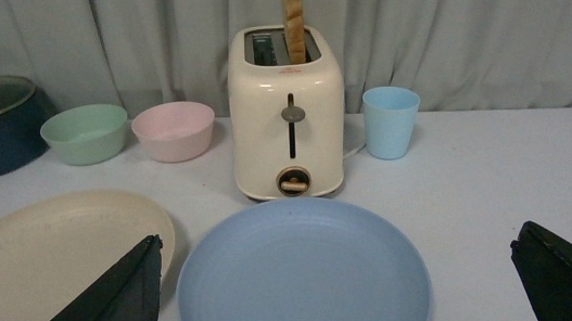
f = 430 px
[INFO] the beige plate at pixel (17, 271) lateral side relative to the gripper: Left.
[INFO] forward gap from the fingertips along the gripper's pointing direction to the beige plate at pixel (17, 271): 9.1 in.
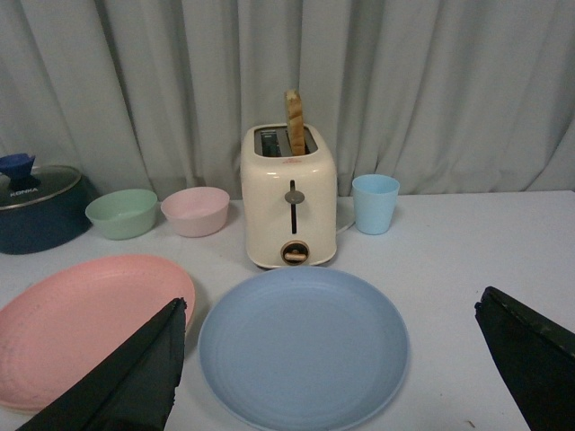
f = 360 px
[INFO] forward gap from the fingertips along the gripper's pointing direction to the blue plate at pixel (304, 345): 7.9 in.
